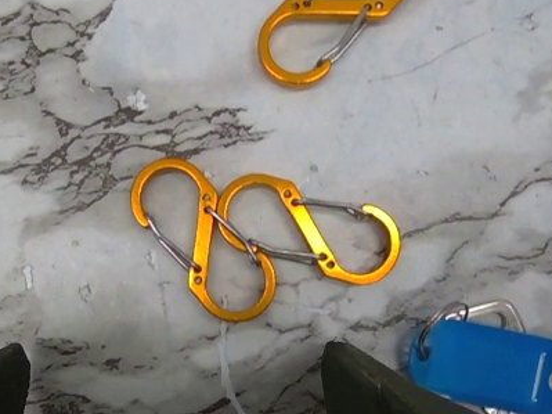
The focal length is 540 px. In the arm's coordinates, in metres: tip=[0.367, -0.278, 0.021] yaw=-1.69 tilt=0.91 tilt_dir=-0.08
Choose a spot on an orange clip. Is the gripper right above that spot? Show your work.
Orange clip: at (357, 11)
Where the gripper would land: (176, 354)
Error right in the image ≈ 0.050 m
Error up in the image ≈ 0.095 m
Image right, in the arm's axes = (cos(yaw), sin(yaw)) = (cos(-1.69), sin(-1.69)) = (-0.119, -0.993)
Image up, in the arm's axes = (-sin(yaw), cos(yaw)) = (0.993, -0.119)
Move = error right × image right + error up × image up = 0.050 × (-0.119, -0.993) + 0.095 × (0.993, -0.119) = (0.088, -0.061) m
Goal = tip + move = (0.367, -0.278) + (0.088, -0.061) = (0.455, -0.339) m
Length of the move = √(0.088² + (-0.061)²) = 0.107 m
Lined up (within 0.02 m)? 0.107 ≥ 0.02, so no
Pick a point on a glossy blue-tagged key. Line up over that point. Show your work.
Glossy blue-tagged key: at (475, 363)
Where the gripper would land: (176, 354)
Error right in the image ≈ 0.081 m
Error up in the image ≈ -0.001 m
Image right, in the arm's axes = (cos(yaw), sin(yaw)) = (cos(-1.69), sin(-1.69)) = (-0.119, -0.993)
Image up, in the arm's axes = (-sin(yaw), cos(yaw)) = (0.993, -0.119)
Move = error right × image right + error up × image up = 0.081 × (-0.119, -0.993) + (-0.001) × (0.993, -0.119) = (-0.011, -0.080) m
Goal = tip + move = (0.367, -0.278) + (-0.011, -0.080) = (0.356, -0.358) m
Length of the move = √((-0.011)² + (-0.080)²) = 0.081 m
Lined up to begin with (within 0.02 m)? 0.081 ≥ 0.02, so no
